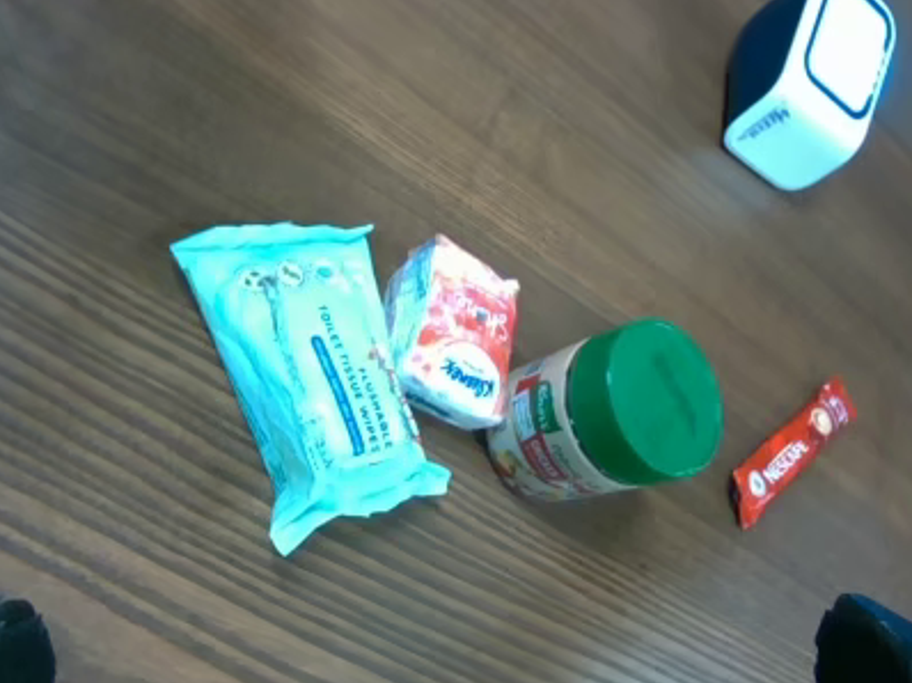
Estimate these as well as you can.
Question: Which way should the gripper drift, right or left, to steer clear of the teal wipes pack?
Answer: Right

Question: For someone standing opposite the camera and facing it, is the teal wipes pack to their right or left of the green-lidded jar?
Answer: Right

Question: Pushing the packet at pixel (447,296) away from the green-lidded jar: right or left, camera view?
Answer: Left

